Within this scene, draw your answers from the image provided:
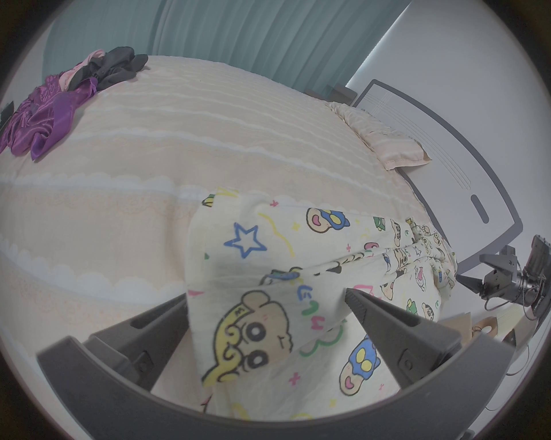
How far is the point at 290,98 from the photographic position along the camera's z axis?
51.6 cm

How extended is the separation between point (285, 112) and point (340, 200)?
0.948 feet

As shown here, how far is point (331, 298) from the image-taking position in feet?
0.286

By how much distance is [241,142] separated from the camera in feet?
0.564

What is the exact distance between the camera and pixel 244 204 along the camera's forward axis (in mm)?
111

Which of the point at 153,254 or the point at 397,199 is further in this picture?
the point at 397,199

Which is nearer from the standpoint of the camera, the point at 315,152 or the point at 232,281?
the point at 232,281

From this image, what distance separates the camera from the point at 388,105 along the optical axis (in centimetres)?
74.6

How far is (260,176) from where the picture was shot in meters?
0.151

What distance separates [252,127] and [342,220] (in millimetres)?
190

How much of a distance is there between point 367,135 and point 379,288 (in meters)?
0.769

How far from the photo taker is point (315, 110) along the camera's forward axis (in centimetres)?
56.1

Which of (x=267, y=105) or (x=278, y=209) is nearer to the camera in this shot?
(x=278, y=209)

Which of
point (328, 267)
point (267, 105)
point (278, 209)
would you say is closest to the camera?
point (328, 267)

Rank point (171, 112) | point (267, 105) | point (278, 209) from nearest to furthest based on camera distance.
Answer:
1. point (278, 209)
2. point (171, 112)
3. point (267, 105)

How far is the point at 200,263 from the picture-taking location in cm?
7.9

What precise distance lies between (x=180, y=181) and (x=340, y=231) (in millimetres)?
151

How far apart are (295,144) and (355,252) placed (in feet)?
0.621

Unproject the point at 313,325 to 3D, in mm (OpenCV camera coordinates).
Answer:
(22, 61, 74)

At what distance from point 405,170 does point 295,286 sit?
1060 millimetres

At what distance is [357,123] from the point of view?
652 mm

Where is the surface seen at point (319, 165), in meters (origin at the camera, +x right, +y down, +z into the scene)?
(0.071, -0.087, 0.224)

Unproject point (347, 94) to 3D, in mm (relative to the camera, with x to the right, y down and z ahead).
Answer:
(680, -1181, 1046)
